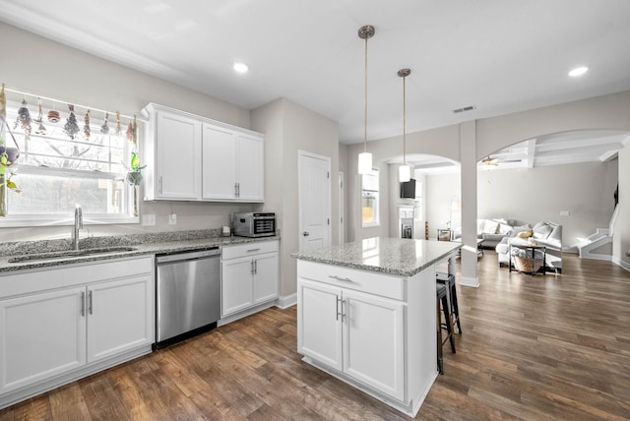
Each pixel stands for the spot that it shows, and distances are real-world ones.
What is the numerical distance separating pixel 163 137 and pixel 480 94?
3.85 metres

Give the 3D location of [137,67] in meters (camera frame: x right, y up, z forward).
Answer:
(-1.84, 1.48, 2.73)

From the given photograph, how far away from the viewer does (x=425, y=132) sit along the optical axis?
16.0 feet

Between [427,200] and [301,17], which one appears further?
[427,200]

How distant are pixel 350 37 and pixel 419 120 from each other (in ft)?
8.24

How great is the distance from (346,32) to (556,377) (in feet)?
10.3

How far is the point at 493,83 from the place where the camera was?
10.2 feet

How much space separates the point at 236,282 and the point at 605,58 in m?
4.44

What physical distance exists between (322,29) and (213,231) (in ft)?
8.35

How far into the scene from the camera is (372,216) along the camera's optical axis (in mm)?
6875

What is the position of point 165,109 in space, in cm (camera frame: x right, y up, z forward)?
(-153, 104, 271)

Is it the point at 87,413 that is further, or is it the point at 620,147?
the point at 620,147

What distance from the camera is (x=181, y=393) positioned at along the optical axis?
180cm

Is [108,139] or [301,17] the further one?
[108,139]

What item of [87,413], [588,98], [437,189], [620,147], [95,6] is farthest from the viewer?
[437,189]

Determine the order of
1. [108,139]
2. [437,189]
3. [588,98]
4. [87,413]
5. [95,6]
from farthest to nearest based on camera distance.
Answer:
[437,189], [588,98], [108,139], [95,6], [87,413]

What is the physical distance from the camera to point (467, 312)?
10.5 ft

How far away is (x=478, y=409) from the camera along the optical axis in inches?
64.4

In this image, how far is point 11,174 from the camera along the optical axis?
82.8 inches

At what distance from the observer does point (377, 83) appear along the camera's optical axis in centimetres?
315

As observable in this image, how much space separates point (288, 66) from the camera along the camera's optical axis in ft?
9.06

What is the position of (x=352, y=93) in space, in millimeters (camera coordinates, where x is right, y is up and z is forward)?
(496, 1526, 3451)

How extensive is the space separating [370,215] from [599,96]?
14.4 ft
